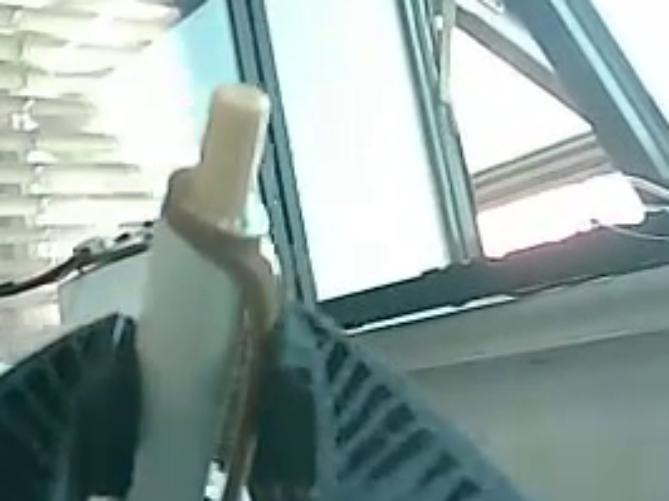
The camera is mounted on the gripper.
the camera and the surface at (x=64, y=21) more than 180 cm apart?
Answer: no
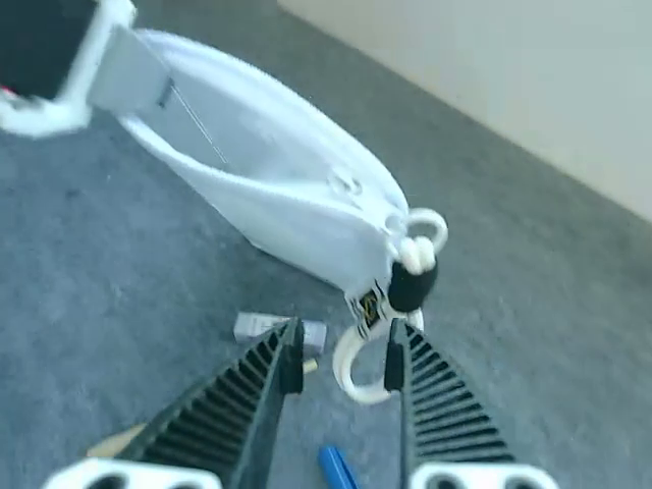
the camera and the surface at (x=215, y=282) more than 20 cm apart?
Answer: yes
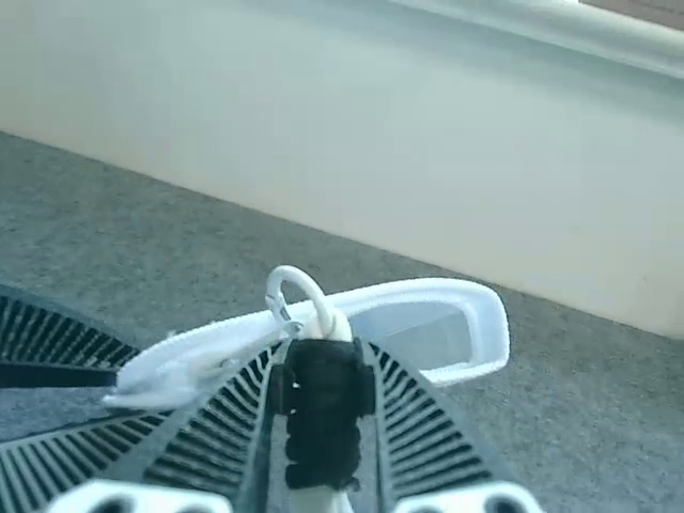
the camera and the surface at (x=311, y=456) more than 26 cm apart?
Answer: no
